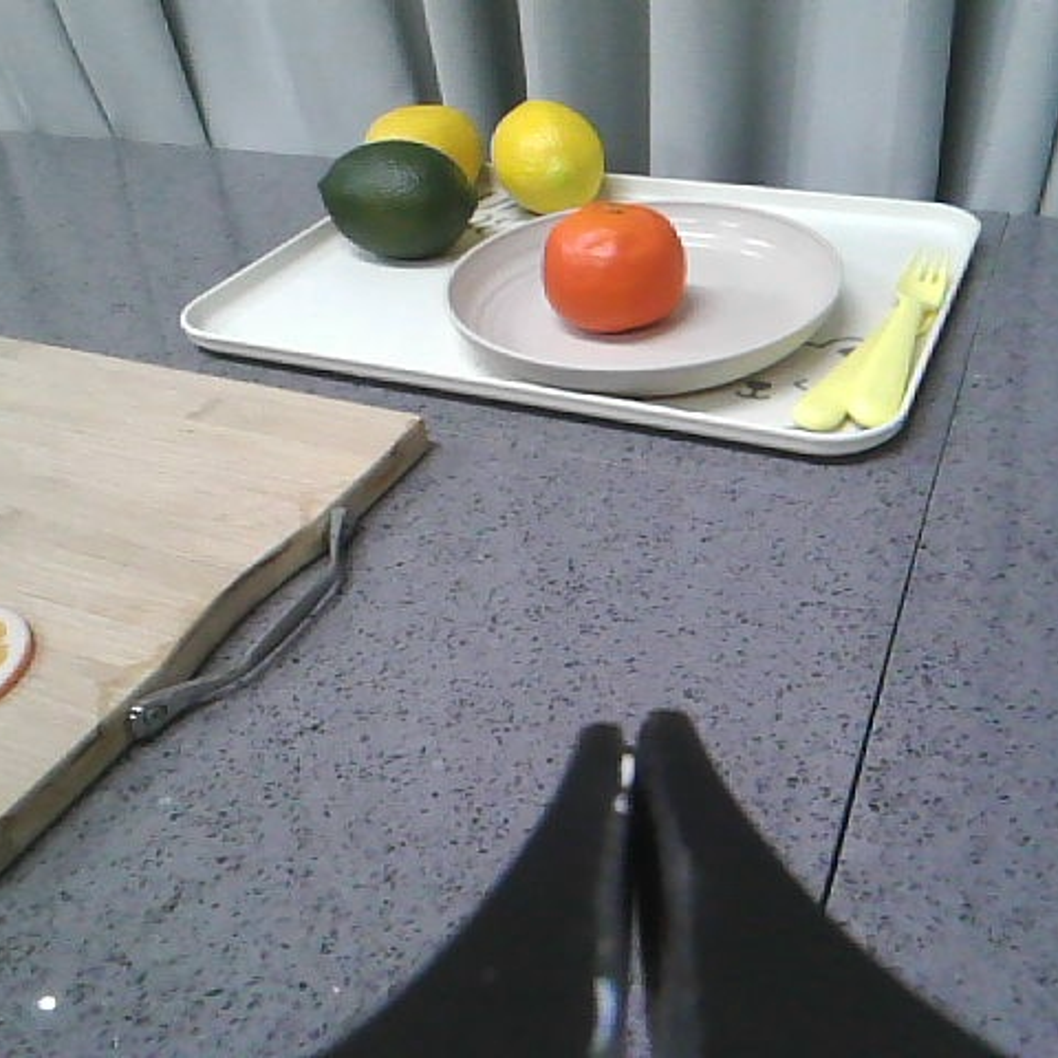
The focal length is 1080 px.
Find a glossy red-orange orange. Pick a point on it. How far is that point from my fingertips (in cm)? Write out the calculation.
Where the fingertips would meet: pixel (648, 799), depth ≈ 11.7 cm
Glossy red-orange orange: pixel (613, 263), depth ≈ 50.7 cm
Ahead = object depth - fingertip depth = 50.7 - 11.7 = 39.0 cm
Right of the fingertips ≈ -1.4 cm
Down from the fingertips ≈ -14.6 cm
Total distance = sqrt(ahead^2 + right^2 + down^2) = sqrt(39.0^2 + (-1.4)^2 + (-14.6)^2) = 41.7 cm
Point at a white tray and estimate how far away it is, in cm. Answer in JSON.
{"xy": [318, 303], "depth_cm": 60.8}
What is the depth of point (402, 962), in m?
0.276
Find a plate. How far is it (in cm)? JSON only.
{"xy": [763, 276], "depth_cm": 58.2}
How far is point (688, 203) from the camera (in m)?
0.634
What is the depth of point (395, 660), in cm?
36.4
